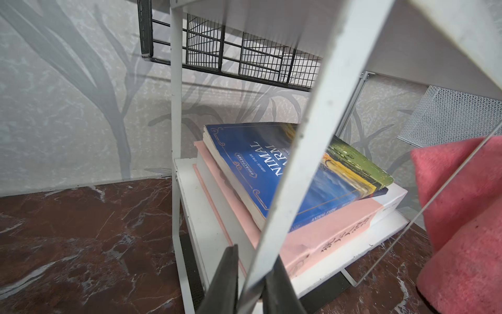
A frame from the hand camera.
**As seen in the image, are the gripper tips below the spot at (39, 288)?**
no

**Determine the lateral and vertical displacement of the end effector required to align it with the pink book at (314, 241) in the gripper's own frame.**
5.2 cm right and 3.4 cm down

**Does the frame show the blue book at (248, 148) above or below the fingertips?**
above

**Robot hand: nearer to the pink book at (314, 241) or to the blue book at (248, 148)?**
pink book

